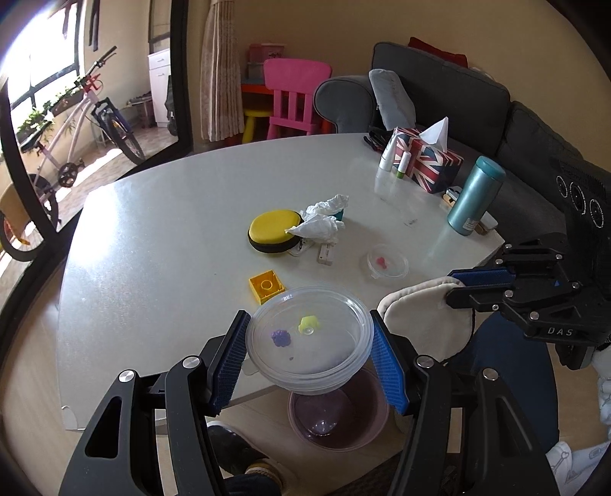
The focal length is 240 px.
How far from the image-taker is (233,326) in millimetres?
101

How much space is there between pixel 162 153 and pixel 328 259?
4.840 ft

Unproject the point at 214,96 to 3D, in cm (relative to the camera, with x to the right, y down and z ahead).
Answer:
(-54.3, -94.0, 104.0)

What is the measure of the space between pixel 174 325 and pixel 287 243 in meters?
0.175

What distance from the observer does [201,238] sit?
1.079 feet

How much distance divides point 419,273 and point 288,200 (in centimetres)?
25.0

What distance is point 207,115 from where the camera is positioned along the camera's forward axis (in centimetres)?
114.5

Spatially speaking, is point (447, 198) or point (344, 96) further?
point (344, 96)

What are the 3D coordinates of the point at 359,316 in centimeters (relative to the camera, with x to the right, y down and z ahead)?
(2.5, 2.8, 11.0)

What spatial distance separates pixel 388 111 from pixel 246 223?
0.639 metres

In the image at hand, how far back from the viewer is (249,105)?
1.261 m

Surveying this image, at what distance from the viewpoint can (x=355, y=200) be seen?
425mm

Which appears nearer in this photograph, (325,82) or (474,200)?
(474,200)

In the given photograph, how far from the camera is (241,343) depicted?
0.101 metres

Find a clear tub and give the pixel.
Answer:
(309,340)

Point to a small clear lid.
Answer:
(388,263)

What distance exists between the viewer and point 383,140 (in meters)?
0.577

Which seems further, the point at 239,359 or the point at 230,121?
the point at 230,121

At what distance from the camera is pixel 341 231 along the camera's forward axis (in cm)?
36.6

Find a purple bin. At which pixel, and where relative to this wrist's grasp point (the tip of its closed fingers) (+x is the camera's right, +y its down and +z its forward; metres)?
(336, 420), offset (0.077, 0.410, 0.404)
